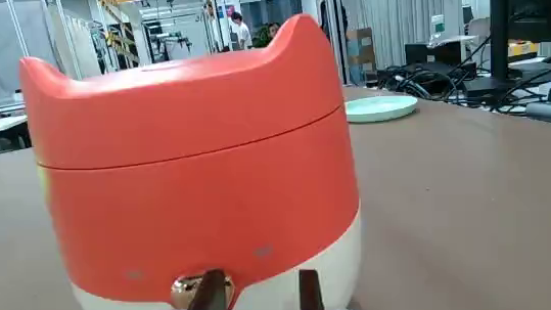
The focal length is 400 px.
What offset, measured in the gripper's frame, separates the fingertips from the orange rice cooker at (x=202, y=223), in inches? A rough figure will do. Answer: Left: 1in; up: 1in; forward: 1in
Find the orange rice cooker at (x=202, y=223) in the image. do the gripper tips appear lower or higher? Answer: Lower
